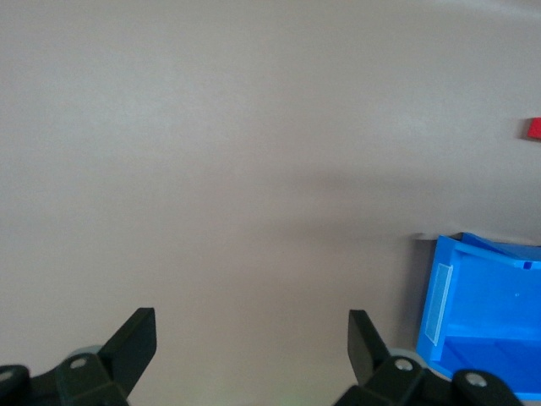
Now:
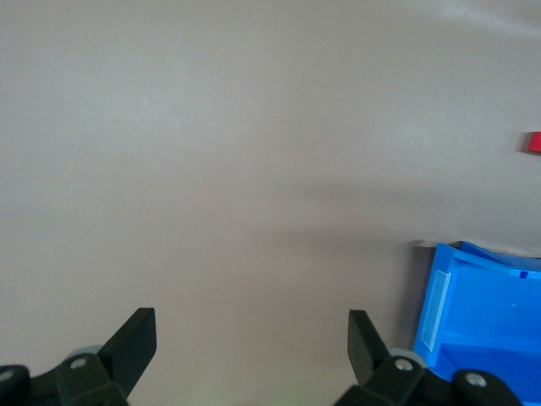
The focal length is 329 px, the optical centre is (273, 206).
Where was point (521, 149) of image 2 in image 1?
[520, 136]
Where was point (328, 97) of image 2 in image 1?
[321, 90]
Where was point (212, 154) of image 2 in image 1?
[204, 154]
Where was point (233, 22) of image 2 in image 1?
[220, 16]
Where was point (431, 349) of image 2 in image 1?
[435, 343]
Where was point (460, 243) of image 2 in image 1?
[461, 234]
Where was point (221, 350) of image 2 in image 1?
[223, 353]
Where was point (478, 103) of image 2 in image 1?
[476, 90]
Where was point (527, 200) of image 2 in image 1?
[529, 188]
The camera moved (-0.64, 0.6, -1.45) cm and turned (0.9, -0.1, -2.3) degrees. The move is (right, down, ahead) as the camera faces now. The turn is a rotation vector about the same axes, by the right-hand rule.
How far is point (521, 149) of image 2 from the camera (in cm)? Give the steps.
Match in image 1: (520, 136)
Lens distortion: small
With the camera's turn undone = (520, 136) rotated by (-0.9, 0.1, 2.3) degrees = (523, 151)
Shift in x = 523 - 521 = 2 px, too small to triangulate
Depth ≈ 60.8 cm
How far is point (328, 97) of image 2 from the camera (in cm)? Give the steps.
Match in image 1: (321, 90)
Lens distortion: small
With the camera's turn undone = (321, 90) rotated by (-0.9, 0.1, 2.3) degrees = (326, 98)
Shift in x = 326 - 328 = -2 px, too small to triangulate
Depth ≈ 57.9 cm
